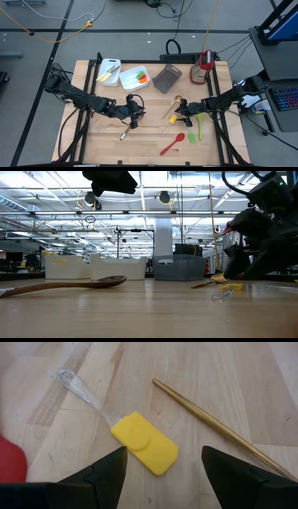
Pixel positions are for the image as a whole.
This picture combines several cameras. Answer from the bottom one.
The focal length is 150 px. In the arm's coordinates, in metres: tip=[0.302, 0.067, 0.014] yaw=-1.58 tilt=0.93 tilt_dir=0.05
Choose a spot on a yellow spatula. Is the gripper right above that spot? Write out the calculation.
Yellow spatula: at (145, 448)
Spot straight below the gripper: (164, 458)
Error right in the picture ≈ -0.014 m
Error up in the picture ≈ 0.009 m
Picture right, in the arm's axes = (cos(yaw), sin(yaw)) = (cos(-1.58), sin(-1.58)) = (-0.009, -1.000)
Picture up, in the arm's axes = (-sin(yaw), cos(yaw)) = (1.000, -0.009)
Move = error right × picture right + error up × picture up = -0.014 × (-0.009, -1.000) + 0.009 × (1.000, -0.009) = (0.009, 0.014) m
New position = tip + move = (0.302, 0.067) + (0.009, 0.014) = (0.311, 0.081) m
Length of the move = √(0.009² + 0.014²) = 0.017 m
Lined up (within 0.02 m)? 0.017 < 0.02, so yes
